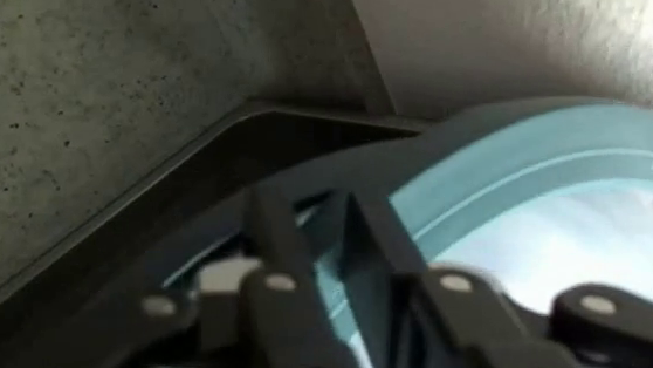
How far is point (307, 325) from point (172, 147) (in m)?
0.375

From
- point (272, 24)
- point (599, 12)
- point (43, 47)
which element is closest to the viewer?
point (599, 12)

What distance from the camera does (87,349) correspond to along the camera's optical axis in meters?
0.107

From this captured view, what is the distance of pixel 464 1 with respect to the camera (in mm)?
422

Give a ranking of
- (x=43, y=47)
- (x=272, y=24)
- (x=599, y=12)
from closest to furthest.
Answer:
(x=599, y=12) → (x=43, y=47) → (x=272, y=24)

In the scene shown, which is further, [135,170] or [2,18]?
[135,170]

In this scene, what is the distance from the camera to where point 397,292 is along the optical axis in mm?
148

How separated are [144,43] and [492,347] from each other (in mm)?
382

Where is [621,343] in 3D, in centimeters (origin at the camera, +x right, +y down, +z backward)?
(3.9, 2.1, -12.5)

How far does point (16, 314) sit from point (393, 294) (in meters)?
0.278

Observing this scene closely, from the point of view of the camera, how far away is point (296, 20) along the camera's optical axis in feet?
1.558

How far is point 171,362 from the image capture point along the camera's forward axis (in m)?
0.117

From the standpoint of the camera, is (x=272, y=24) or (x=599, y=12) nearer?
(x=599, y=12)

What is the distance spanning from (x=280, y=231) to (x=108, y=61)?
0.326 m

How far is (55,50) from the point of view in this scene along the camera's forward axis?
0.428 metres

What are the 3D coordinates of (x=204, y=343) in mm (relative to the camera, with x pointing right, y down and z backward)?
(-18, 23, -122)

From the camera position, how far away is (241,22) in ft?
1.610

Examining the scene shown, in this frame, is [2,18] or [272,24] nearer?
[2,18]

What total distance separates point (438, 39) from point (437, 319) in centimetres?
32.8

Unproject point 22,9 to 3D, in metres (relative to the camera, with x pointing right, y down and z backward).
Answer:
(-0.153, -0.088, -0.414)

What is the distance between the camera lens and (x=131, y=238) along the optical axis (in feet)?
1.325

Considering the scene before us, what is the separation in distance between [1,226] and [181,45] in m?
0.144

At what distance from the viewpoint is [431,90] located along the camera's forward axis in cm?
46.3
